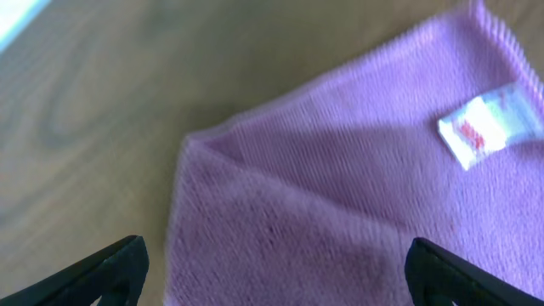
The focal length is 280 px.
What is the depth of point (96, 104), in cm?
18.1
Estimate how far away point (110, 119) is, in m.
0.175
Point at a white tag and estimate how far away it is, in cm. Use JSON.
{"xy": [495, 122], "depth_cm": 12.3}
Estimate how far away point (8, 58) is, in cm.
21.1
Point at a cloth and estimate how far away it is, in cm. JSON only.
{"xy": [325, 178], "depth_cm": 13.6}
